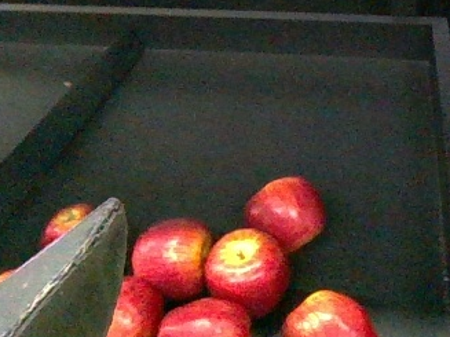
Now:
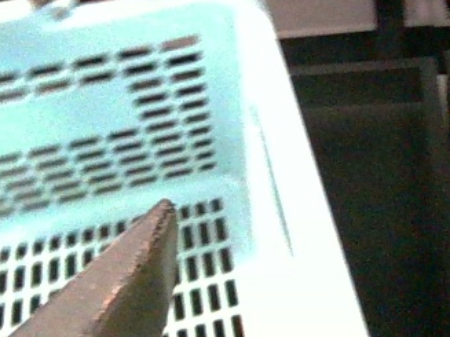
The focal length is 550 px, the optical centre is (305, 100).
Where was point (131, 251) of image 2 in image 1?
on the gripper
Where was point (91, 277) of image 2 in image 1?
on the gripper
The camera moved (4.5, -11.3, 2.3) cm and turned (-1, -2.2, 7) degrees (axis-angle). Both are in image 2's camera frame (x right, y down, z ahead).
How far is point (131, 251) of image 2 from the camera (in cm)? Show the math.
In image 1: it moves with the camera, so can't triangulate
Estimated depth: about 8.2 cm
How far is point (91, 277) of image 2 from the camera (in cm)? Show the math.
In image 1: it moves with the camera, so can't triangulate
Estimated depth: about 7.7 cm
